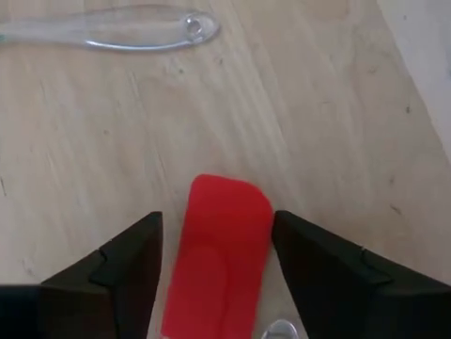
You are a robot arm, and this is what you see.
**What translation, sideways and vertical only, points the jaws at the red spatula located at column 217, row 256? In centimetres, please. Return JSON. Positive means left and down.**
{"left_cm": 0.1, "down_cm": 0.6}

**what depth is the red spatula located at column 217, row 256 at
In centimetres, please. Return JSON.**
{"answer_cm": 10.1}

